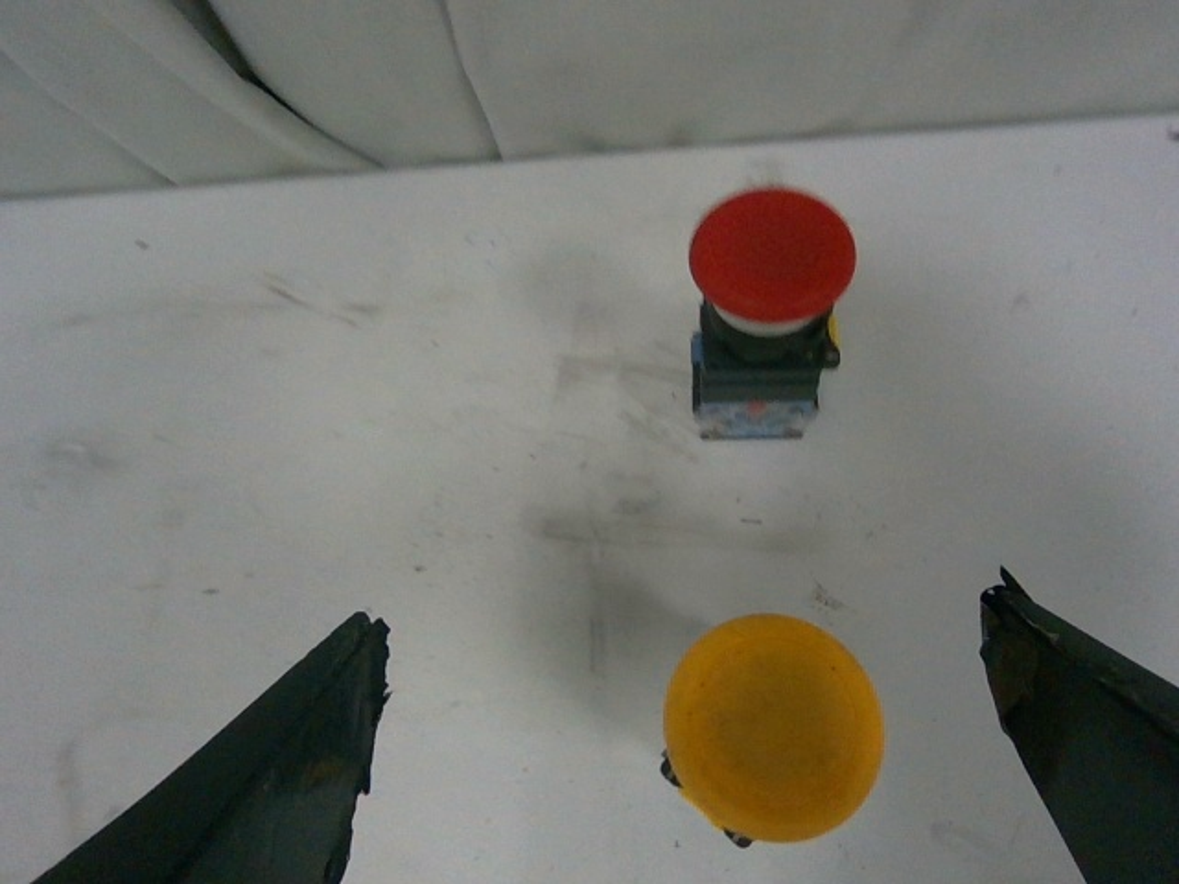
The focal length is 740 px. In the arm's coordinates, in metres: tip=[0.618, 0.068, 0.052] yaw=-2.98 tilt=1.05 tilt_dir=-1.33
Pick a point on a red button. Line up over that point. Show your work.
Red button: pixel (769, 304)
Where the gripper would land: (661, 680)
Offset right in the picture: about 0.028 m
Offset up in the picture: about 0.080 m
Picture right, in the arm's axes = (cos(yaw), sin(yaw)) = (cos(-2.98), sin(-2.98)) = (-0.987, -0.161)
Picture up, in the arm's axes = (-sin(yaw), cos(yaw)) = (0.161, -0.987)
Move = offset right * picture right + offset up * picture up = 0.028 * (-0.987, -0.161) + 0.080 * (0.161, -0.987) = (-0.015, -0.083) m
Goal = tip + move = (0.618, 0.068) + (-0.015, -0.083) = (0.603, -0.015) m
Distance to move = sqrt((-0.015)^2 + (-0.083)^2) = 0.084 m
Lined up before the move (within 0.02 m)? 0.084 >= 0.02, so no
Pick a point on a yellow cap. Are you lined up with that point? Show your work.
Yellow cap: pixel (774, 728)
Where the gripper would land: (661, 680)
Offset right in the picture: about 0.020 m
Offset up in the picture: about -0.009 m
Picture right, in the arm's axes = (cos(yaw), sin(yaw)) = (cos(-2.98), sin(-2.98)) = (-0.987, -0.161)
Picture up, in the arm's axes = (-sin(yaw), cos(yaw)) = (0.161, -0.987)
Move = offset right * picture right + offset up * picture up = 0.020 * (-0.987, -0.161) + (-0.009) * (0.161, -0.987) = (-0.021, 0.006) m
Goal = tip + move = (0.618, 0.068) + (-0.021, 0.006) = (0.597, 0.074) m
Distance to move = sqrt((-0.021)^2 + 0.006^2) = 0.022 m
Lined up (within 0.02 m)? 0.022 >= 0.02, so no
